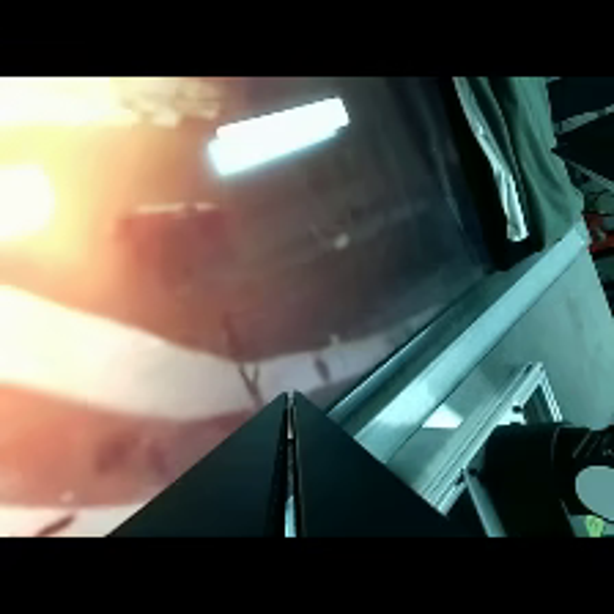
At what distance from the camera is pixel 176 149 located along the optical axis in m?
0.472

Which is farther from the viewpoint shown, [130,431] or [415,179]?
[415,179]

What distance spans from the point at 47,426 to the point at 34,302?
0.232ft

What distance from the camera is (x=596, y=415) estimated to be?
0.958 m

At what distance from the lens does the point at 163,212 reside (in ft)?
1.489

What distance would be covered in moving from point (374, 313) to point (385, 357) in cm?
4.2

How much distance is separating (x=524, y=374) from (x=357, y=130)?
369 mm

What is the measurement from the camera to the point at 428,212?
2.350 feet

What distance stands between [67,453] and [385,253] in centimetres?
37.2

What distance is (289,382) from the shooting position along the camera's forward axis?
1.691 ft

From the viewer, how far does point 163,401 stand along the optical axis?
1.405 ft

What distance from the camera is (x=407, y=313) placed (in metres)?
0.653

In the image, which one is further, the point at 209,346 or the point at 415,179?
the point at 415,179

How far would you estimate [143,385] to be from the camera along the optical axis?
420 millimetres

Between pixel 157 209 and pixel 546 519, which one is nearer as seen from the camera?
pixel 157 209

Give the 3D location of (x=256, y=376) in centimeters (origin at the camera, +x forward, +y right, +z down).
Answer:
(49.1, -2.2, 4.4)

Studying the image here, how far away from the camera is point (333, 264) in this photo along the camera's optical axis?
0.580m

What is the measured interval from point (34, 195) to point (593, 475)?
516 millimetres

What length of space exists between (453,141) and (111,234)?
0.506m

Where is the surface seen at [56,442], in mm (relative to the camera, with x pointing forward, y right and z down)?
(373, -130, 71)

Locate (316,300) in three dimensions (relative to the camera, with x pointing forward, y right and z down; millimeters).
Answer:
(555, 26, -15)
